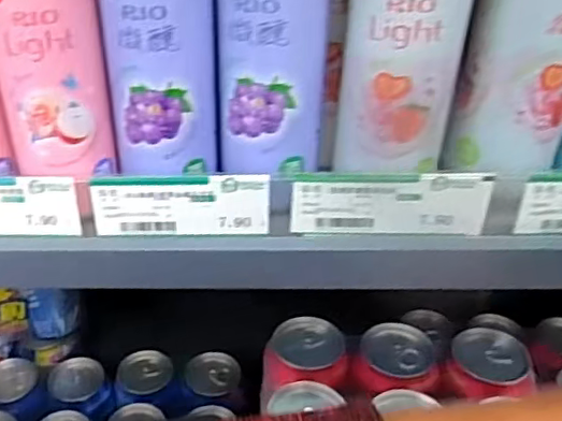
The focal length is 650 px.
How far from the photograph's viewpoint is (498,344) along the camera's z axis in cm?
49.7

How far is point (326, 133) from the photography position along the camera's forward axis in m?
0.383

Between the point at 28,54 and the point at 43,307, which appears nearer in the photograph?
the point at 28,54

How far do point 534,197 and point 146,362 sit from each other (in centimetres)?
39.8

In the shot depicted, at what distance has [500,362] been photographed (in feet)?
1.602

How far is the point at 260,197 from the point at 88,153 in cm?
9.5

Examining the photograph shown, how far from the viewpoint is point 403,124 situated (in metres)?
0.347

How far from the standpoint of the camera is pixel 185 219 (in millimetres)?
353

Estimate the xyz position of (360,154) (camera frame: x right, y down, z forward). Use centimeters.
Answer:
(4.1, -2.9, 36.2)

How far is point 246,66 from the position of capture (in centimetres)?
33.1

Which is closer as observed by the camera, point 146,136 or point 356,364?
point 146,136

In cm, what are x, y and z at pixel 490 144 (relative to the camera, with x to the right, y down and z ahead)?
(11.0, -3.4, 37.2)

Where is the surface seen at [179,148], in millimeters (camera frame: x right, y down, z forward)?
(-54, -32, 346)

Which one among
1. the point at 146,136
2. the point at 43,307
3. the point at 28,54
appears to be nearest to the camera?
the point at 28,54

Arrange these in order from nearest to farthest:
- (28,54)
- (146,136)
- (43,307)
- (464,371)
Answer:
(28,54) < (146,136) < (464,371) < (43,307)

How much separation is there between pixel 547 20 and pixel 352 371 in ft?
0.885

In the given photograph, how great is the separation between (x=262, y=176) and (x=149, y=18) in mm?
96

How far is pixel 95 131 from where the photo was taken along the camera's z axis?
344 millimetres

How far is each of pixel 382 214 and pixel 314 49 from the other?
3.65 inches

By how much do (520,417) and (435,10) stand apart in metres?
0.194

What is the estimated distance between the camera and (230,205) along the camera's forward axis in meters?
0.351

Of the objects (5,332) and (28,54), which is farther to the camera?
(5,332)

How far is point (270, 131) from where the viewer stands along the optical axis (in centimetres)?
34.8
